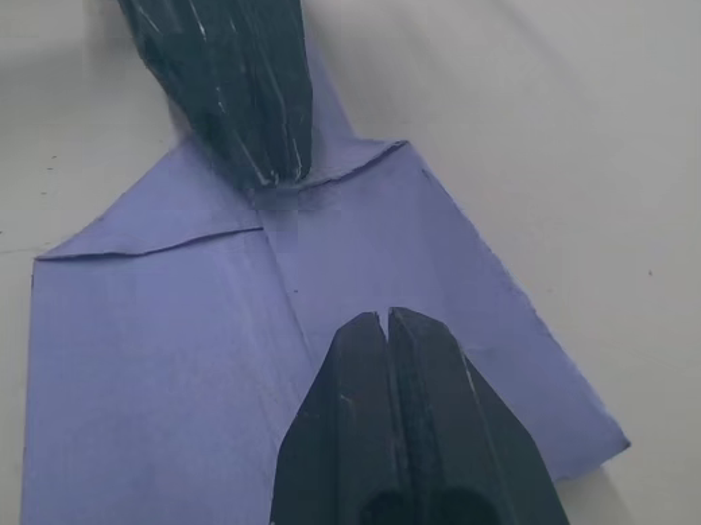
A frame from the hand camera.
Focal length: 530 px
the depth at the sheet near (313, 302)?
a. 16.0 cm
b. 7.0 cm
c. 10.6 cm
c. 10.6 cm
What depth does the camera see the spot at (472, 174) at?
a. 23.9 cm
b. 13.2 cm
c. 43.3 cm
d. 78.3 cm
b. 13.2 cm
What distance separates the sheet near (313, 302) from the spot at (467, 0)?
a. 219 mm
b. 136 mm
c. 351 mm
b. 136 mm
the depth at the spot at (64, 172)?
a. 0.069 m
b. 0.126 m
b. 0.126 m
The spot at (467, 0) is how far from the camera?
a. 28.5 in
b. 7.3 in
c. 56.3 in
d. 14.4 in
b. 7.3 in
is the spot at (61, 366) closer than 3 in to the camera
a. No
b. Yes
a. No
